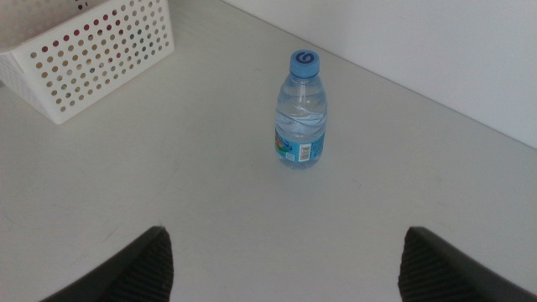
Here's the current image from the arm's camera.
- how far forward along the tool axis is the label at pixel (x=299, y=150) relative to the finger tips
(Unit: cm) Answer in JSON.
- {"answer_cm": 34.7}
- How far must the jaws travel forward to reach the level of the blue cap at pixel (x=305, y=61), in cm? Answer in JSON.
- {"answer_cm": 31.4}
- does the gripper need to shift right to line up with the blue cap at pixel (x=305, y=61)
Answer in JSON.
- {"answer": true}
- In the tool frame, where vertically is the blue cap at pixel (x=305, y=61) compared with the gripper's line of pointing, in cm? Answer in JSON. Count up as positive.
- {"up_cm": 1.9}
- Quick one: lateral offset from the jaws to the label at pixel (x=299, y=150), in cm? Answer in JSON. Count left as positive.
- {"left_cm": -3.2}
